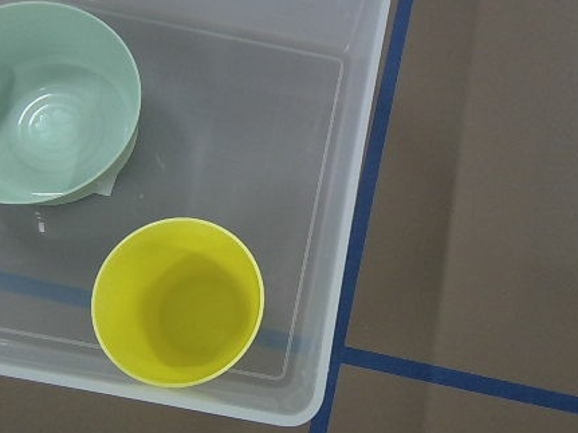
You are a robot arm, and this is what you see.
**Depth-wise, which is further back, the surface at <114, 382> or the surface at <303, 302>? Answer in a sentence.**
In this photo, of the surface at <114, 382> and the surface at <303, 302>, the more distant one is the surface at <303, 302>.

**Depth-wise, which is further back, the surface at <168, 393> or the surface at <461, 85>? Answer in a sentence.**
In this photo, of the surface at <168, 393> and the surface at <461, 85>, the more distant one is the surface at <461, 85>.

**Give me the depth of the surface at <74, 0>. In inches, please. Answer in a sentence.**
From the viewpoint of this photo, the surface at <74, 0> is 16.3 in away.

